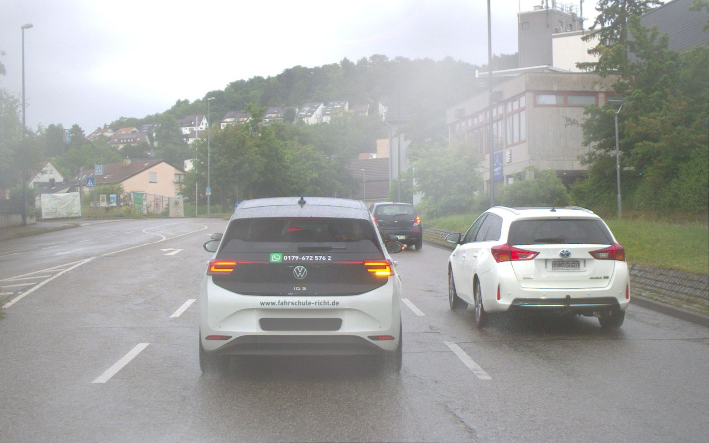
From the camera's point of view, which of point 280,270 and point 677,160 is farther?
point 677,160

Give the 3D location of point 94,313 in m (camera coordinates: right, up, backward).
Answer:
(-3.44, -1.28, -16.88)

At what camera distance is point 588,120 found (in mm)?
51756

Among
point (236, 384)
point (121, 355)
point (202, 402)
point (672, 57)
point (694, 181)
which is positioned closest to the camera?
point (202, 402)

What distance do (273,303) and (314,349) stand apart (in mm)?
491

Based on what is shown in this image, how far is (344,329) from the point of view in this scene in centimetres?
1006

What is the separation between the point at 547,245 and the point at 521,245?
1.10 ft

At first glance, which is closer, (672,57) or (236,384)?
(236,384)

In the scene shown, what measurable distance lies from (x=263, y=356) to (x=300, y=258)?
84 centimetres

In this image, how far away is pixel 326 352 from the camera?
396 inches

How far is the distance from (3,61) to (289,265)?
4763cm

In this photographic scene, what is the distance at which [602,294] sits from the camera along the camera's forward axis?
45.5 feet

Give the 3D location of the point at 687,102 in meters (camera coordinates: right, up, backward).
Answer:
(12.08, 4.11, -45.60)

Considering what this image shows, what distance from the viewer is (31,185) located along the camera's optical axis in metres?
70.0

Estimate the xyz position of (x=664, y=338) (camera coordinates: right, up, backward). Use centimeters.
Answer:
(348, -134, -1407)

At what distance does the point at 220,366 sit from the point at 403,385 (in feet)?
4.86

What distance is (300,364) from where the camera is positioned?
10025mm

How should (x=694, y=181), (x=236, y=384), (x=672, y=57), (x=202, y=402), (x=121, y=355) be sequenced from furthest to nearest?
1. (x=672, y=57)
2. (x=694, y=181)
3. (x=121, y=355)
4. (x=236, y=384)
5. (x=202, y=402)

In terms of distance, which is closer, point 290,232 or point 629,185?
point 290,232

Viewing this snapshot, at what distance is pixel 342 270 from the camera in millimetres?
10118

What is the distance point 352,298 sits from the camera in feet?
33.4

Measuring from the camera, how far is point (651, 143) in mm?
45597

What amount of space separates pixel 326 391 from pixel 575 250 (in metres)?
4.74
